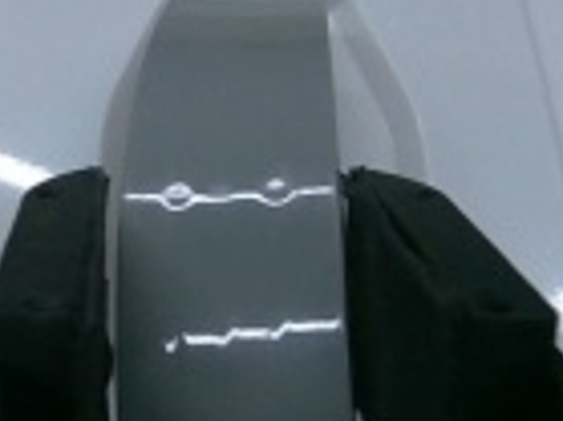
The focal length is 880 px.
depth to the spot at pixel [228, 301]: 8.9 cm
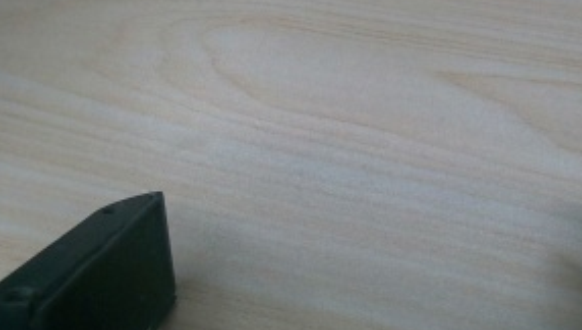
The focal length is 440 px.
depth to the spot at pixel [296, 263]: 10.0 cm
